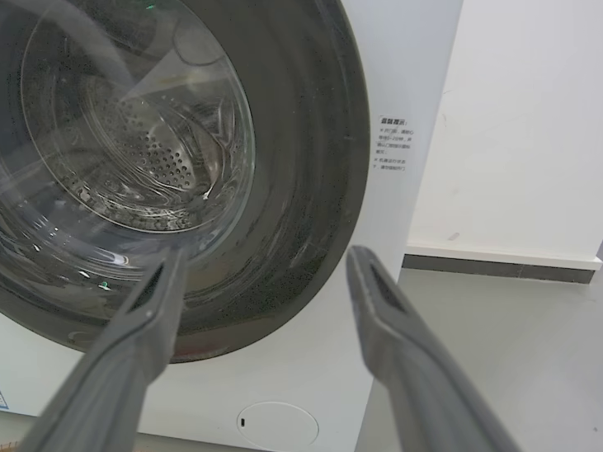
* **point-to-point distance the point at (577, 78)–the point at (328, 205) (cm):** 82
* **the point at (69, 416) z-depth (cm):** 7
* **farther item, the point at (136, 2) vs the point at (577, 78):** point at (577, 78)
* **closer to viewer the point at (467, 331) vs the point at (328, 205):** point at (328, 205)
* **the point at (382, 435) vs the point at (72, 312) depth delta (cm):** 21
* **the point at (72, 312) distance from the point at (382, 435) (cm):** 50
